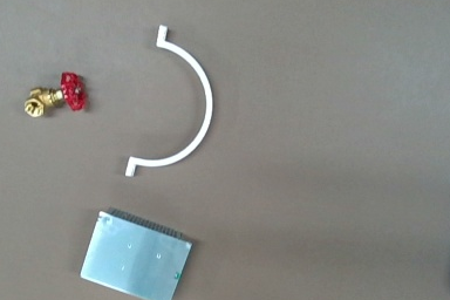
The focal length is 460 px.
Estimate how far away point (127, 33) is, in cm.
59.2
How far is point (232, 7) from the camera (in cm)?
57.8
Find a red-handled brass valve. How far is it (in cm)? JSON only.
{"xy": [72, 95], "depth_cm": 56.7}
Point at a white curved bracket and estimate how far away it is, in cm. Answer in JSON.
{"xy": [163, 43], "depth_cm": 57.4}
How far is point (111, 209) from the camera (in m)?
0.64
